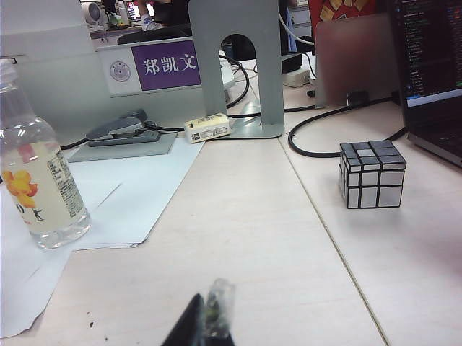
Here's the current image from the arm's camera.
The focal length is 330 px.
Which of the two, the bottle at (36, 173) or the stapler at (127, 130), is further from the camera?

The stapler, I'd say.

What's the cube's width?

I'd put it at 7.0 cm.

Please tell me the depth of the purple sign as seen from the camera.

Its depth is about 60.2 cm.

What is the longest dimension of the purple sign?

10.9 cm or so.

